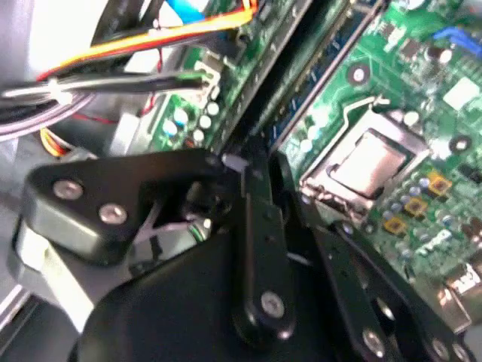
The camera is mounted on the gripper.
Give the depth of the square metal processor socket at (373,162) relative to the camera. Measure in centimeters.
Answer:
Roughly 17.2 centimeters.
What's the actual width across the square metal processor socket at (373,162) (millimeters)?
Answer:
Roughly 33 millimeters.
